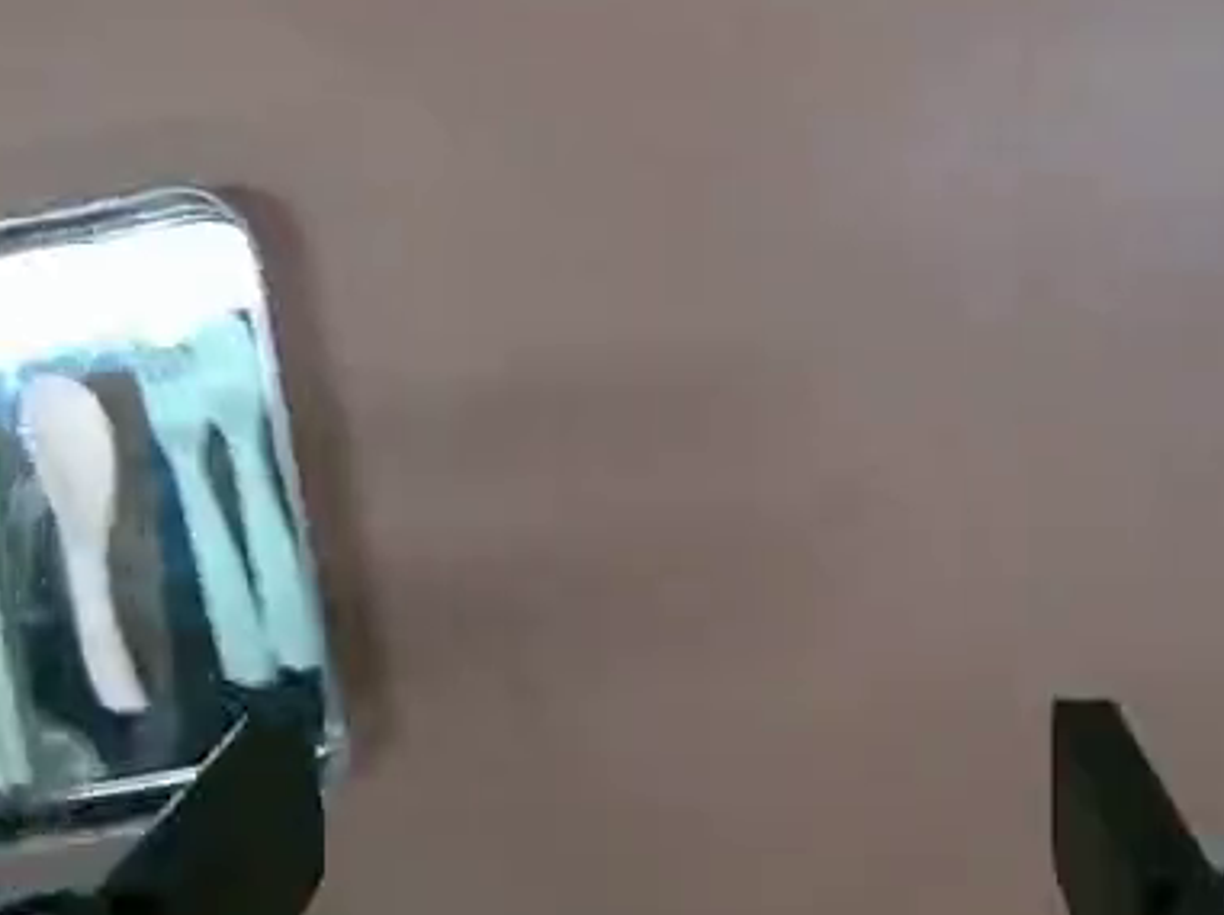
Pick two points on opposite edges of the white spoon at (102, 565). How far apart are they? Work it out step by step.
True size: about 15.1 cm
Edges: (51, 375), (142, 709)
Apparent size = sqrt((142 - 51)^2 + (709 - 375)^2) = 346 px
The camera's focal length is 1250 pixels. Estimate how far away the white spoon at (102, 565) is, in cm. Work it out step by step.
Distance = focal length * true size / apparent size = 1250 * 15.1 / 346 = 54.6 cm
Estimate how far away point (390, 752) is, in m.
0.541
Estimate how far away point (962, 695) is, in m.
0.530
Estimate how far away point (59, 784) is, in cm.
54.1
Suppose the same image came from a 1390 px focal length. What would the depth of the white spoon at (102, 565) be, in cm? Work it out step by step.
Distance = focal length * true size / apparent size = 1390 * 15.1 / 346 = 60.7 cm
